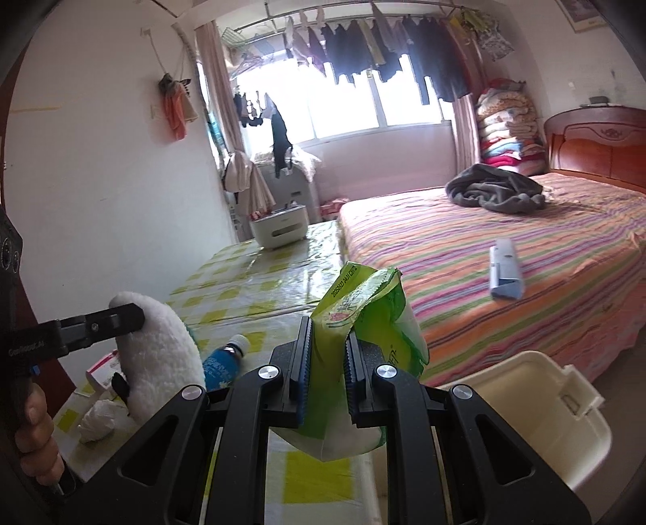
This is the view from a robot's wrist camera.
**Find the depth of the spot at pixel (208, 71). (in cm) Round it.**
130 cm or so.

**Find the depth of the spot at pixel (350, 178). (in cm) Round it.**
261 cm or so.

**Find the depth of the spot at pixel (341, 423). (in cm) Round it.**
9 cm or so.

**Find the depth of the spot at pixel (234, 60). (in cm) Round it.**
156 cm or so.

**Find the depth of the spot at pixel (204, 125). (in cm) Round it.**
139 cm or so.

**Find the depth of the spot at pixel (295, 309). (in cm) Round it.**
43 cm or so.

